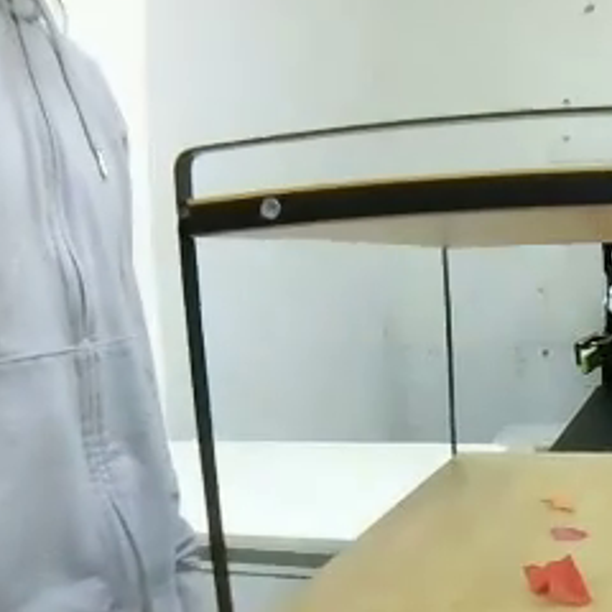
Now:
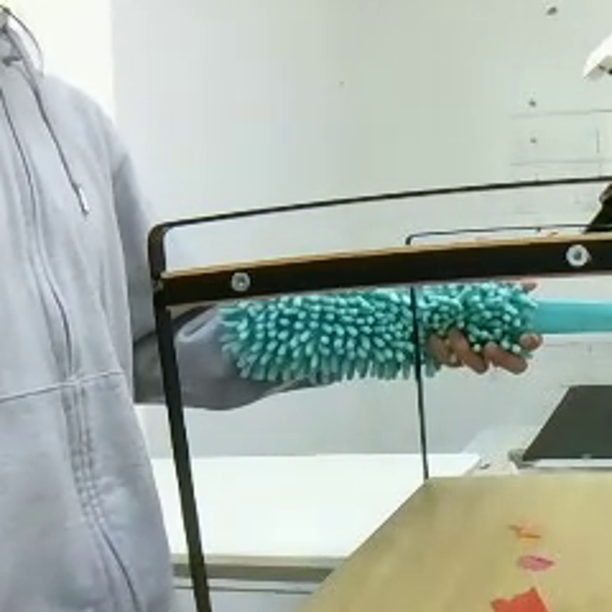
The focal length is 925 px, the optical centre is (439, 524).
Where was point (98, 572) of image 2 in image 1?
[105, 540]
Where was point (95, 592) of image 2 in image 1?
[102, 560]
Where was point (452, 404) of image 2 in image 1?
[478, 400]
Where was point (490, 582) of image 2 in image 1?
[522, 550]
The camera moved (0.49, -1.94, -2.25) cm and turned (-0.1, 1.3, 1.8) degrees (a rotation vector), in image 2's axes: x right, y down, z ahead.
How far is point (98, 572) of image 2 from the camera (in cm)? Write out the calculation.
Same point in image 1: (105, 540)
Lens distortion: too large to triangulate
Estimated depth ≈ 62.0 cm
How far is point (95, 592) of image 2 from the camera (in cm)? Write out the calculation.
Same point in image 1: (102, 560)
Lens distortion: too large to triangulate
Estimated depth ≈ 62.1 cm
